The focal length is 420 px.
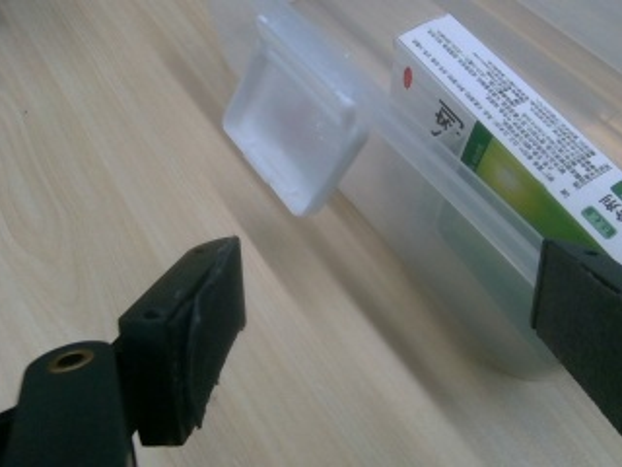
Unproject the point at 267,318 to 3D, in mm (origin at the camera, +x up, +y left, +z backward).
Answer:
(-44, 22, -223)

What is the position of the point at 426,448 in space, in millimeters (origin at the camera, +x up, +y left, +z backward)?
(-98, -53, -189)

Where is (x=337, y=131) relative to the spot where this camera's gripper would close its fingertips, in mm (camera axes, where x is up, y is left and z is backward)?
(46, 9, -51)

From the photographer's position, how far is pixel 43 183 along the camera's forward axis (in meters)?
0.274

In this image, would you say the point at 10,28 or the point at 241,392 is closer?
the point at 241,392

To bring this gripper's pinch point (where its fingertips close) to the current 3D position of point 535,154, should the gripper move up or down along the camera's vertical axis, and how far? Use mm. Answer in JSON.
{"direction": "up", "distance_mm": 33}

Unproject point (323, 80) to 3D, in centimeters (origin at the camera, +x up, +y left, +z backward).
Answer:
(5.6, -0.5, -15.4)

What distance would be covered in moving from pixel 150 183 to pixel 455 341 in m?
0.199

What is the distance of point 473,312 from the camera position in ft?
0.668

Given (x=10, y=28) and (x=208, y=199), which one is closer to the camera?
(x=208, y=199)

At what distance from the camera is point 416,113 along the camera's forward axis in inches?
7.02

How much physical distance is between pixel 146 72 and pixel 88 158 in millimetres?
77

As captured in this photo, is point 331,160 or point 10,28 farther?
point 10,28

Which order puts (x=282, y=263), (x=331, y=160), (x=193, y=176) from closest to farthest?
(x=331, y=160), (x=282, y=263), (x=193, y=176)

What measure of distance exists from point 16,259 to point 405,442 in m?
0.231

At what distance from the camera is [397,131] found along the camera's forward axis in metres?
0.145

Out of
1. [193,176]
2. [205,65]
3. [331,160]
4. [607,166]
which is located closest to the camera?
[607,166]

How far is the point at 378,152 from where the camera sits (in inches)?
8.11

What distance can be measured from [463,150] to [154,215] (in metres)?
0.180

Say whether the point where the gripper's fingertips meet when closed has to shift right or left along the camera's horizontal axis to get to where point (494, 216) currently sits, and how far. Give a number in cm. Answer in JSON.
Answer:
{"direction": "right", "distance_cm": 3.8}

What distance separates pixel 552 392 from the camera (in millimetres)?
193

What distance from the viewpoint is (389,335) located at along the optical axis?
0.213 m

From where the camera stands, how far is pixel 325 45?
0.161 m

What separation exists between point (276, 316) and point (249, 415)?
49mm

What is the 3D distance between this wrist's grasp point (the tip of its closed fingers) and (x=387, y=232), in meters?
0.122

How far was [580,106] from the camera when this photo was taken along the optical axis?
0.266 meters

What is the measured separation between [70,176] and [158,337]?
0.246m
